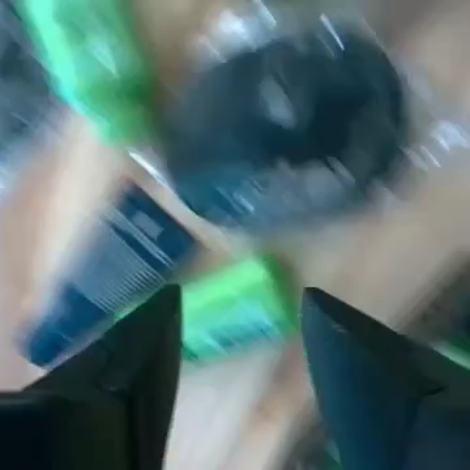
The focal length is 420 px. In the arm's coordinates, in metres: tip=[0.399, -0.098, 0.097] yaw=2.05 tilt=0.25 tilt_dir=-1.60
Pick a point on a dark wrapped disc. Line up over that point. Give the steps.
Dark wrapped disc: pixel (290, 124)
Where the gripper would land: (265, 240)
Gap right in the picture ≈ 0.009 m
Gap up in the picture ≈ 0.050 m
Picture right, in the arm's axes = (cos(yaw), sin(yaw)) = (cos(2.05), sin(2.05)) = (-0.461, 0.887)
Picture up, in the arm's axes = (-sin(yaw), cos(yaw)) = (-0.887, -0.461)
Move = gap right · picture right + gap up · picture up = 0.009 · (-0.461, 0.887) + 0.050 · (-0.887, -0.461) = (-0.048, -0.015) m
Target = tip + move = (0.399, -0.098) + (-0.048, -0.015) = (0.351, -0.113) m
Distance to move = √((-0.048)² + (-0.015)²) = 0.050 m
Lined up before the move (within 0.02 m)? 0.050 ≥ 0.02, so no
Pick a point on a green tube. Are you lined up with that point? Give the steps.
Green tube: pixel (231, 307)
Where the gripper would land: (265, 240)
Gap right in the picture ≈ -0.012 m
Gap up in the picture ≈ -0.025 m
Picture right, in the arm's axes = (cos(yaw), sin(yaw)) = (cos(2.05), sin(2.05)) = (-0.461, 0.887)
Picture up, in the arm's axes = (-sin(yaw), cos(yaw)) = (-0.887, -0.461)
Move = gap right · picture right + gap up · picture up = -0.012 · (-0.461, 0.887) + (-0.025) · (-0.887, -0.461) = (0.028, 0.001) m
Target = tip + move = (0.399, -0.098) + (0.028, 0.001) = (0.427, -0.097) m
Distance to move = √(0.028² + 0.001²) = 0.028 m
Lined up (within 0.02 m)? 0.028 ≥ 0.02, so no
